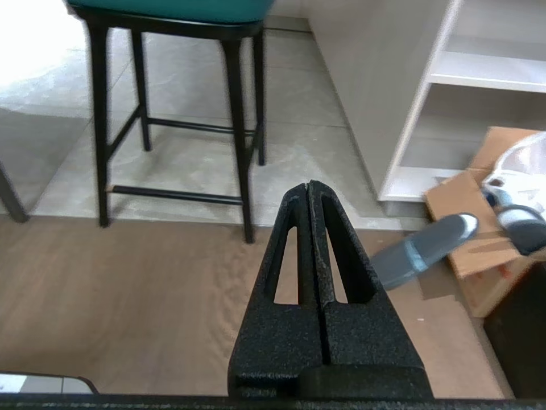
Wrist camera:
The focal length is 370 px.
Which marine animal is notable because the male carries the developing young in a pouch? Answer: The seahorse
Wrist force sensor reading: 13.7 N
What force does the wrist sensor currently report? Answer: The wrist sensor reports a force of 13.7 N.
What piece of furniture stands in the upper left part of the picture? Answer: A stool with a teal seat
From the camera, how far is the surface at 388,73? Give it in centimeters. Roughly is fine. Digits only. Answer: 98
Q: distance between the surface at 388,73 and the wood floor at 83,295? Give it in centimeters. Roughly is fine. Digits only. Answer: 94
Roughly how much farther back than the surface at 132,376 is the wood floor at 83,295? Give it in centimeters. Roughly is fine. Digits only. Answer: 12
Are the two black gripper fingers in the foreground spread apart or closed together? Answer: The two gripper fingers are closed together.
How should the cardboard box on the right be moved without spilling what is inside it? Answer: It should be supported from beneath and kept level while it is moved slowly.
